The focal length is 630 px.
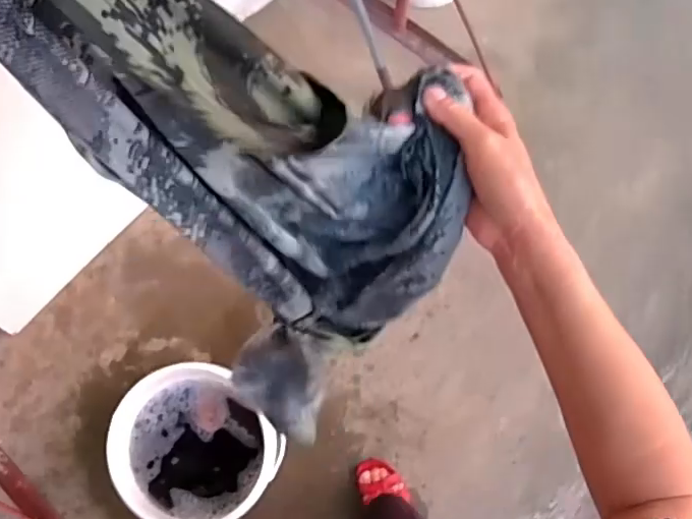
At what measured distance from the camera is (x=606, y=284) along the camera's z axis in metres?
1.445

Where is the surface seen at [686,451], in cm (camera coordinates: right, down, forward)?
(23.4, 11.1, 36.1)

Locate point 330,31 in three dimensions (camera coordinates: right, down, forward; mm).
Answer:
(-17, -607, 1597)

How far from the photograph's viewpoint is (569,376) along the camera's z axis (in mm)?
400

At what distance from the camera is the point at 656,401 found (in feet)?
1.206

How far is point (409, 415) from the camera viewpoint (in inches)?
52.36

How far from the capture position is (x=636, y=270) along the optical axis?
146.9 centimetres

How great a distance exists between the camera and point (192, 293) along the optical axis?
4.585 ft

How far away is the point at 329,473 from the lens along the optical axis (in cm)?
129.1

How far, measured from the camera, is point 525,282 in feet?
1.361

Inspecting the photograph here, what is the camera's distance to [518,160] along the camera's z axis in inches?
15.98
